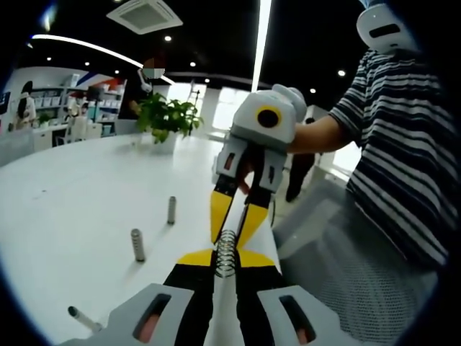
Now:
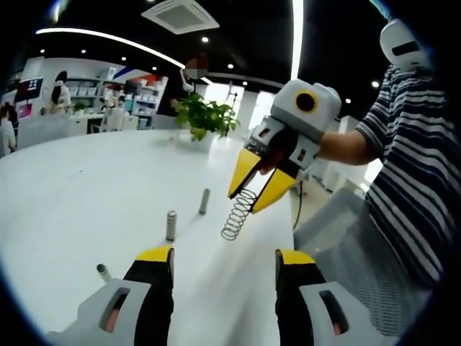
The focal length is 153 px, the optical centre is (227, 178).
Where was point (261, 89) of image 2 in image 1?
[224, 85]
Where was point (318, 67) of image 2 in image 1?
[283, 59]
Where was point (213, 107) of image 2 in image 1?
[174, 105]
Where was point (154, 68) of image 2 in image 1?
[117, 71]
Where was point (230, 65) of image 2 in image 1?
[193, 64]
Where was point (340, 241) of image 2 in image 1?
[324, 234]
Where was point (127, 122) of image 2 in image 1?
[91, 131]
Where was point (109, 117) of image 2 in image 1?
[73, 127]
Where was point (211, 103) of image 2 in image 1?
[172, 102]
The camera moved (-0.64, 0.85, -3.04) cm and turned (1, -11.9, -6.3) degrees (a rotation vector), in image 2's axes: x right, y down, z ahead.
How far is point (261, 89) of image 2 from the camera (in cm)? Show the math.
In image 1: (224, 85)
Lens distortion: too large to triangulate
Depth by eye ≈ 452.4 cm
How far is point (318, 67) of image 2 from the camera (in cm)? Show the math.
In image 1: (283, 59)
Lens distortion: too large to triangulate
Depth by eye ≈ 225.5 cm
